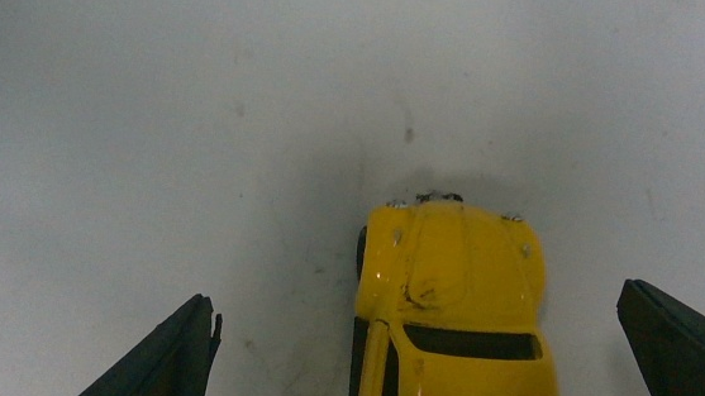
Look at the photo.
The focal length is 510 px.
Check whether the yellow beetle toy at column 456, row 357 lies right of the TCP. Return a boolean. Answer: True
